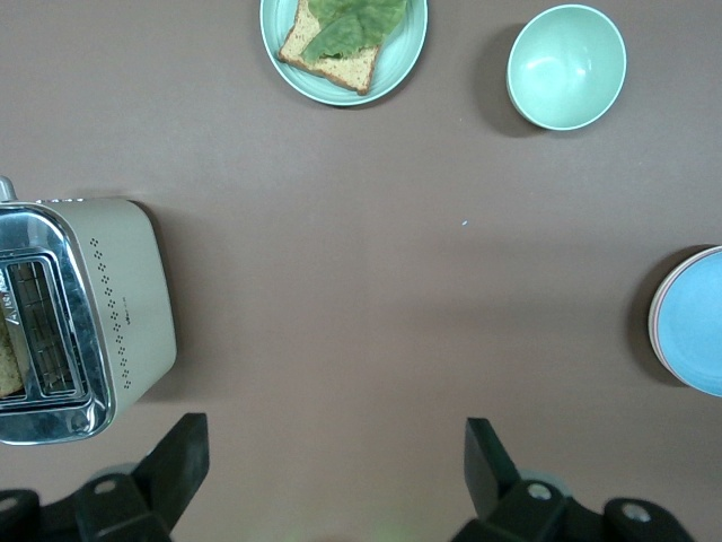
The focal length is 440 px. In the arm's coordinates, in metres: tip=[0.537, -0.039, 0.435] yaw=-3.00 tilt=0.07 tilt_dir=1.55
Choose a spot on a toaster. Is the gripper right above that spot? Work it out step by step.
Toaster: pixel (88, 335)
Spot straight below the gripper: (360, 271)
Offset right in the image: about -0.271 m
Offset up in the image: about -0.035 m
Image right, in the arm's axes = (cos(yaw), sin(yaw)) = (cos(-3.00), sin(-3.00)) = (-0.990, -0.141)
Image up, in the arm's axes = (-sin(yaw), cos(yaw)) = (0.141, -0.990)
Move = offset right * image right + offset up * image up = -0.271 * (-0.990, -0.141) + (-0.035) * (0.141, -0.990) = (0.263, 0.073) m
Goal = tip + move = (0.537, -0.039) + (0.263, 0.073) = (0.800, 0.034) m
Length of the move = sqrt(0.263^2 + 0.073^2) = 0.273 m
Lined up (within 0.02 m)? 0.273 >= 0.02, so no
